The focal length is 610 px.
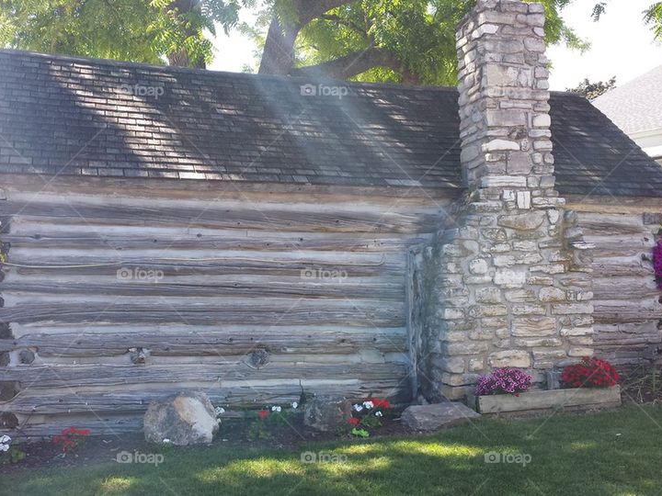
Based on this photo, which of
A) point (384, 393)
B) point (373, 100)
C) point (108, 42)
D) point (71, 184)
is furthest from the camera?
point (108, 42)

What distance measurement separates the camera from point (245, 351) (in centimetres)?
686

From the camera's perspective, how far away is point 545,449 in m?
5.61

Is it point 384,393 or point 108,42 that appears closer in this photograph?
point 384,393

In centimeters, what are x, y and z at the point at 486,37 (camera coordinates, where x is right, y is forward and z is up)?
(177, 698, 240)

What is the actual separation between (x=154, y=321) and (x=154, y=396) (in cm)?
81

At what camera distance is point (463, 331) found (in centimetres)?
675

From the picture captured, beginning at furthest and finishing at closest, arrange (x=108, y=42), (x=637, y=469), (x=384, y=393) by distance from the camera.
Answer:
(x=108, y=42)
(x=384, y=393)
(x=637, y=469)

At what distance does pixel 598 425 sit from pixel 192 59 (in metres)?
8.25

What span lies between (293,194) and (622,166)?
4706 mm

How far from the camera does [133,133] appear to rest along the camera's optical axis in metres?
6.85

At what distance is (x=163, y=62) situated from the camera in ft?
47.9

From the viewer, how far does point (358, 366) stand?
722 cm

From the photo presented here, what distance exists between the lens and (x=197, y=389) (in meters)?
6.70

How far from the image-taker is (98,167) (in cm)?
619

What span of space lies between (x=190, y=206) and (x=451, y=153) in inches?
138

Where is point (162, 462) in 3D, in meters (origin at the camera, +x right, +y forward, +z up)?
(-1.52, 5.40, -1.93)

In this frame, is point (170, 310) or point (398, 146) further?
point (398, 146)

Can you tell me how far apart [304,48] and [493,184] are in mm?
12214

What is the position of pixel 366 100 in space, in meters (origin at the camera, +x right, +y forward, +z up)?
(0.51, 8.84, 2.14)

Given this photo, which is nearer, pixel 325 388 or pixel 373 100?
pixel 325 388

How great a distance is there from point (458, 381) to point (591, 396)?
5.02ft

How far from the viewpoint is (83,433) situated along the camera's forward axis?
20.0 feet
